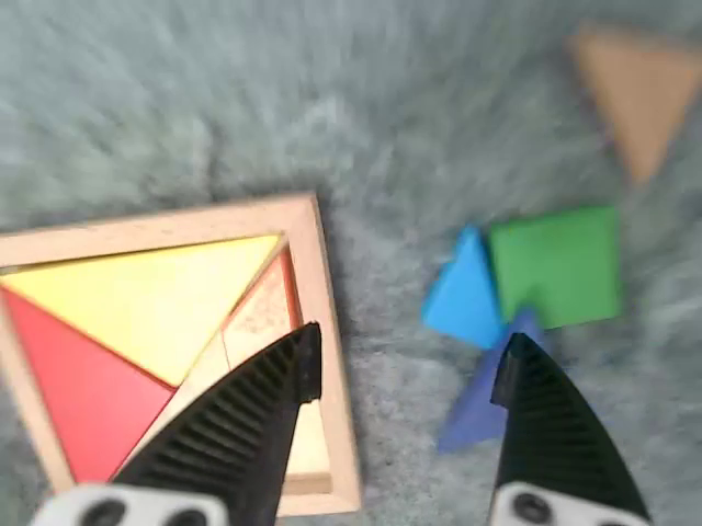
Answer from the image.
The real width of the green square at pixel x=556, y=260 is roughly 3.7 centimetres.
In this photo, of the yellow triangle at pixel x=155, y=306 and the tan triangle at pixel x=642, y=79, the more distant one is the yellow triangle.
